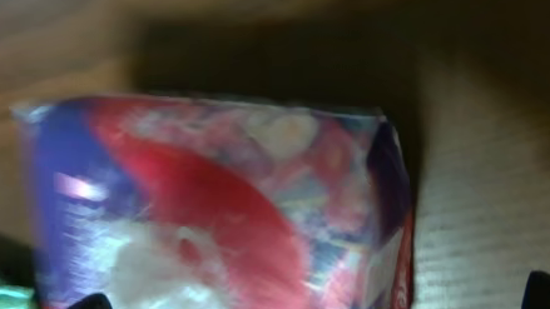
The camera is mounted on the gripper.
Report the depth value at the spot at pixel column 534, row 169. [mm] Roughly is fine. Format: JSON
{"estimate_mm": 121}

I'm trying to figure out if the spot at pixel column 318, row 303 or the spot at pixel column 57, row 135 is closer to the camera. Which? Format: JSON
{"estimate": "spot at pixel column 318, row 303"}

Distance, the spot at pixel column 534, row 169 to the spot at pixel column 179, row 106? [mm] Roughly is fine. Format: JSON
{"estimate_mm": 109}

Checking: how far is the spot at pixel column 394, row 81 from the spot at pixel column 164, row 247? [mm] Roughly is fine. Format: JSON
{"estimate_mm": 89}

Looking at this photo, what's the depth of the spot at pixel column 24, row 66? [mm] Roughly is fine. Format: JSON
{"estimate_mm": 210}

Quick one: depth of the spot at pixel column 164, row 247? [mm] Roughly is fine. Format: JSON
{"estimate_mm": 116}

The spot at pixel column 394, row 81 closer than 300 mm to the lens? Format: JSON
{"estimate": true}

